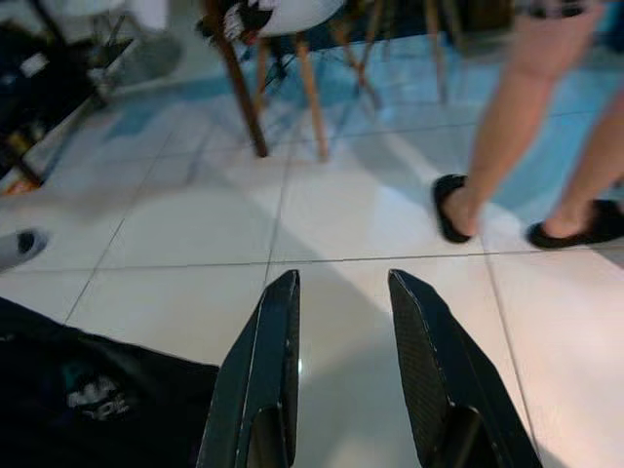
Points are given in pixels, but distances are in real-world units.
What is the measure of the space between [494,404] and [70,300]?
1262 millimetres

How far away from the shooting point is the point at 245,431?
0.212ft

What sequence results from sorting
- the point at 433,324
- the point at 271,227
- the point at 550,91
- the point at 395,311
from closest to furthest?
1. the point at 433,324
2. the point at 395,311
3. the point at 550,91
4. the point at 271,227

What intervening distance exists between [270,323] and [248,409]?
19 millimetres

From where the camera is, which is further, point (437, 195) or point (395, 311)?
point (437, 195)

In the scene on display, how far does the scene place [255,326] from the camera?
8.2cm

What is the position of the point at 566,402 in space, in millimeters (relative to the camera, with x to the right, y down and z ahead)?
(464, 312, 718)

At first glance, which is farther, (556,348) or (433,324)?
(556,348)

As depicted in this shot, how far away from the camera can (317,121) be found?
48.33 inches

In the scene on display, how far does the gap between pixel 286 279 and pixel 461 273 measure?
2.952ft

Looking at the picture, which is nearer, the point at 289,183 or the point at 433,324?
the point at 433,324

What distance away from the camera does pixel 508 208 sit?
1.020 m

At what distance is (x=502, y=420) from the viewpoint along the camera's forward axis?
0.213 ft

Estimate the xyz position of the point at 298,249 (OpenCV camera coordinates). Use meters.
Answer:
(-0.034, 0.051, 1.063)

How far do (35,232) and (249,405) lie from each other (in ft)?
4.881

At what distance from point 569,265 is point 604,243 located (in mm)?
108

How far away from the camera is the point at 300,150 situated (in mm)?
1352

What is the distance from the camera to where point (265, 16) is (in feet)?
3.275

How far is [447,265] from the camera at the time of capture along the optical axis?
3.094ft

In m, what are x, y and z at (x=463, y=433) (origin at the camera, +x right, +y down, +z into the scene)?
(0.026, 0.035, 0.069)

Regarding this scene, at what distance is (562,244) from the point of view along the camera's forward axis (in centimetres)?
91.0

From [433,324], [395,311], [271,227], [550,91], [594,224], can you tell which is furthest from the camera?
[271,227]
